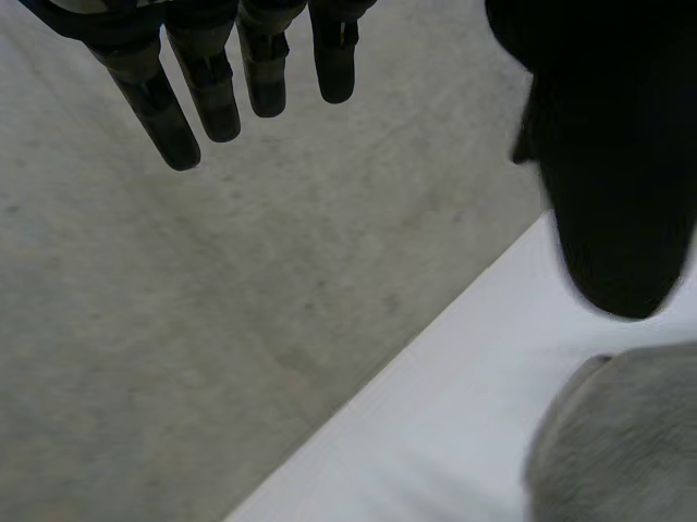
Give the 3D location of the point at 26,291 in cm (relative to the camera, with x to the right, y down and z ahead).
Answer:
(-40.4, 3.4, 53.0)

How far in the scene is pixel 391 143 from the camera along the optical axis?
752 mm

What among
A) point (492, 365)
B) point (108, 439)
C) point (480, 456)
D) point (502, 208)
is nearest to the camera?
point (480, 456)

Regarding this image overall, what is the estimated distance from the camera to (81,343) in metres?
0.54

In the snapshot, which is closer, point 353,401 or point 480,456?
point 480,456

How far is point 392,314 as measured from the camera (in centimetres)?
70.7

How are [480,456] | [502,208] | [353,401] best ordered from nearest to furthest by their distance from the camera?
1. [480,456]
2. [353,401]
3. [502,208]

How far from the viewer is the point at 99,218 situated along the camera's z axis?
57.1cm

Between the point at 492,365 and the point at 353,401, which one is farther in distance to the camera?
the point at 353,401

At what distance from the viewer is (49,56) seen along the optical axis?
57.7 centimetres

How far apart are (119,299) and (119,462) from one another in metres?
0.21

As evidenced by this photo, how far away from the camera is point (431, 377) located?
536 millimetres

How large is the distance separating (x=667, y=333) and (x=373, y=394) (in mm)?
379

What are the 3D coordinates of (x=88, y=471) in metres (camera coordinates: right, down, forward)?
(-0.324, 0.258, 0.527)

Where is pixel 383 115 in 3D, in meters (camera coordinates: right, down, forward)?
(0.061, -0.264, 0.755)

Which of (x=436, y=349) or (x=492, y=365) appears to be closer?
(x=492, y=365)

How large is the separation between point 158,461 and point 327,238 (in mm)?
391

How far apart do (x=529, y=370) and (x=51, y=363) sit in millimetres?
559

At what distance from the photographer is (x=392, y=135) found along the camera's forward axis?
0.76 metres

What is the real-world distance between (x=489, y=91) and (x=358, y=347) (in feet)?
1.88

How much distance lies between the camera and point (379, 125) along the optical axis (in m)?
0.75

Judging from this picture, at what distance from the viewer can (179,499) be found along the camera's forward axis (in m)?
0.56

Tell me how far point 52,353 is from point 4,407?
7.5 cm
